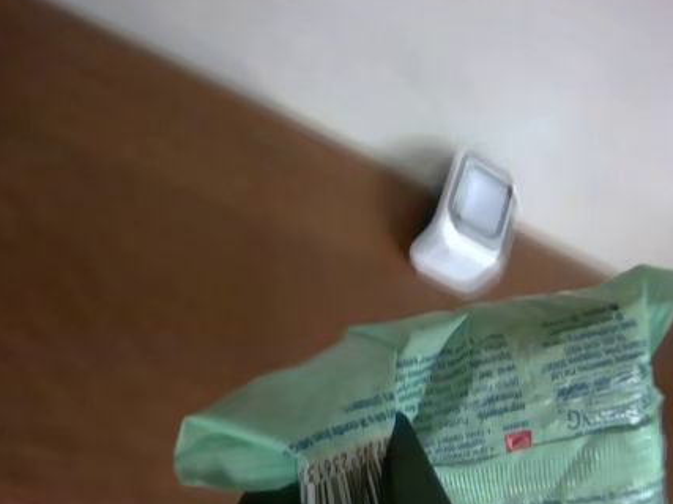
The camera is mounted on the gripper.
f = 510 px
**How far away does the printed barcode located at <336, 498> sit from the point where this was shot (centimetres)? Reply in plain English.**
The printed barcode located at <336, 498> lies at roughly 6.6 cm from the camera.

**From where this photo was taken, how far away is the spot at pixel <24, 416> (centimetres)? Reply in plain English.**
Relative to the camera, the spot at pixel <24, 416> sits at a depth of 33.9 cm.

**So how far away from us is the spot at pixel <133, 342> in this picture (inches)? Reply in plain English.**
Along the camera's viewing axis, the spot at pixel <133, 342> is 15.5 in out.

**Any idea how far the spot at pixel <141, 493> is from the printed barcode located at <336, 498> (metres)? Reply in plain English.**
Taking depth into account, the spot at pixel <141, 493> and the printed barcode located at <336, 498> are 0.340 m apart.

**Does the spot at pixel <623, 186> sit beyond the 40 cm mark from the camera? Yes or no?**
Yes

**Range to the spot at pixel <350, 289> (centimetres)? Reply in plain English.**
The spot at pixel <350, 289> is at a depth of 51.6 cm.

